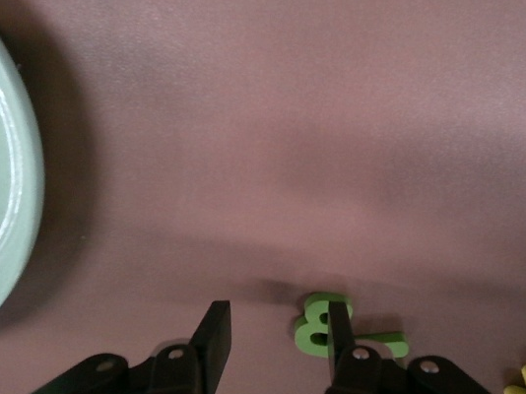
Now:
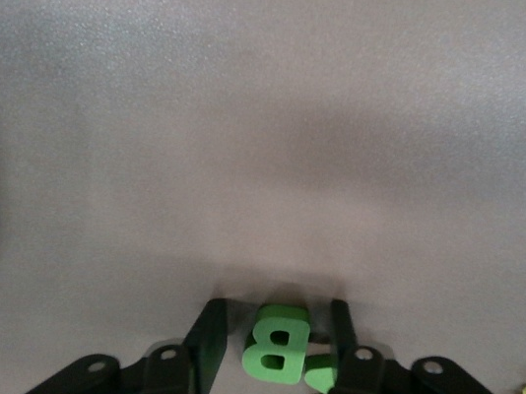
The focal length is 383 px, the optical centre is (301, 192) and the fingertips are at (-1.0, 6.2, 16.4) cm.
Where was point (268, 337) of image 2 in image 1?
[318, 318]
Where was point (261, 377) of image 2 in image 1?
[310, 352]
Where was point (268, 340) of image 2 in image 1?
[318, 320]
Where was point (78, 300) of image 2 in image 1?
[161, 285]
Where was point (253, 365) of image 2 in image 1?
[304, 342]
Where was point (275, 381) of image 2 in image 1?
[321, 356]
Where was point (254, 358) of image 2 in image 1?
[305, 335]
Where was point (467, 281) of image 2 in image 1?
[464, 274]
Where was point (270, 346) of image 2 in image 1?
[318, 325]
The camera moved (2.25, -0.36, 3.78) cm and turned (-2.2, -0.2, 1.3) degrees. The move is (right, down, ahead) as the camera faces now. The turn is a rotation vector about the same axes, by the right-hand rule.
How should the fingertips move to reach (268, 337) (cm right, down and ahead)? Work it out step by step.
Match in image 1: (318, 318)
Lens distortion: small
Without the rotation = (318, 318) rotated by (2.2, 0.2, -1.3) degrees = (322, 301)
Disparity in x = 322 - 268 = 54 px
Pixels from centre = 322 - 301 = 21 px
Depth = (focal length × move right - pixels from centre × move ahead) / disparity = (383 × 2.25 - 21 × 3.78) / 54 = (861.75 - 79.38) / 54 = 782.37 / 54 = 14.5 cm
Right of the camera = (x - centre x) × depth / focal length = (268 - 301) × 14.5 / 383 = -1.2 cm
Down from the camera = (y - centre y) × depth / focal length = (337 - 192) × 14.5 / 383 = 5.5 cm
From the fingertips = (right, down, depth) - fingertips = (-1.2, 5.5, 14.5) - (-1.0, 6.2, 16.4) = (-0.2, -0.7, -1.9) cm
Would the fingertips close on that exact spot? yes
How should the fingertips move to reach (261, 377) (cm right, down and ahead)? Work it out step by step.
Match in image 1: (310, 352)
Lens distortion: small
Without the rotation = (310, 352) rotated by (2.2, 0.2, -1.3) degrees = (315, 335)
Disparity in x = 315 - 261 = 54 px
Pixels from centre = 315 - 301 = 14 px
Depth = (focal length × move right - pixels from centre × move ahead) / disparity = (383 × 2.25 - 14 × 3.78) / 54 = (861.75 - 52.92) / 54 = 808.83 / 54 = 15.0 cm
Right of the camera = (x - centre x) × depth / focal length = (261 - 301) × 15.0 / 383 = -1.6 cm
Down from the camera = (y - centre y) × depth / focal length = (377 - 192) × 15.0 / 383 = 7.2 cm
From the fingertips = (right, down, depth) - fingertips = (-1.6, 7.2, 15.0) - (-1.0, 6.2, 16.4) = (-0.6, 1.0, -1.4) cm
Would the fingertips close on that exact spot? yes
